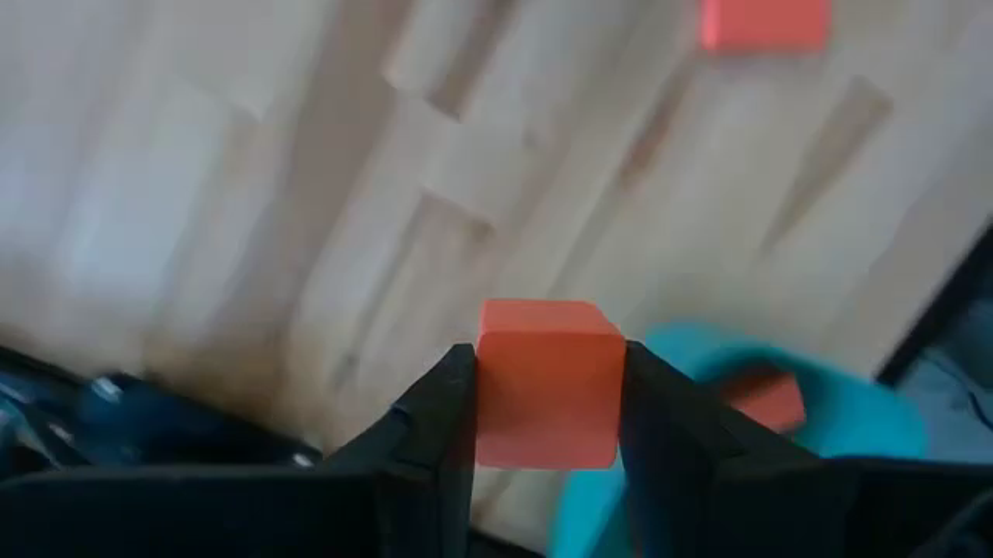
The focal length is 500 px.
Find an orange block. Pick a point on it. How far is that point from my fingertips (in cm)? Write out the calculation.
Where the fingertips would meet: at (546, 371), depth ~ 11.0 cm
Orange block: at (742, 24), depth ~ 25.0 cm
Ahead = object depth - fingertip depth = 25.0 - 11.0 = 14.0 cm
Right of the fingertips ~ 11.2 cm
Down from the fingertips ~ -15.0 cm
Straight-line distance = sqrt(ahead**2 + right**2 + down**2) = sqrt(14.0**2 + 11.2**2 + (-15.0)**2) = 23.4 cm
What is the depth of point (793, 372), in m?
0.307
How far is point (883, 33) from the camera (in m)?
0.275
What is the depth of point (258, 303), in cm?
28.1
